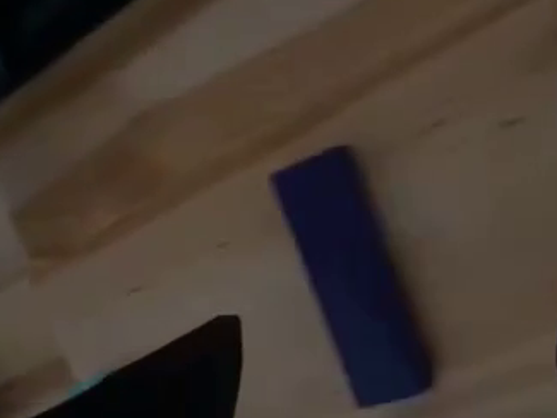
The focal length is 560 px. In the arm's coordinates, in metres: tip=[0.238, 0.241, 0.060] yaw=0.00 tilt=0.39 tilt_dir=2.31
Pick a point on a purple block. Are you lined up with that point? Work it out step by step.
Purple block: pixel (350, 271)
Going straight down, the gripper lands at: (438, 304)
Gap right in the picture ≈ -0.023 m
Gap up in the picture ≈ 0.011 m
Picture right, in the arm's axes = (cos(yaw), sin(yaw)) = (cos(0.00), sin(0.00)) = (1.000, 0.000)
Picture up, in the arm's axes = (-sin(yaw), cos(yaw)) = (0.000, 1.000)
Move = gap right × picture right + gap up × picture up = -0.023 × (1.000, 0.000) + 0.011 × (0.000, 1.000) = (-0.023, 0.011) m
New position = tip + move = (0.238, 0.241) + (-0.023, 0.011) = (0.215, 0.252) m
Distance to move = √((-0.023)² + 0.011²) = 0.025 m
Lined up (within 0.02 m)? 0.025 ≥ 0.02, so no
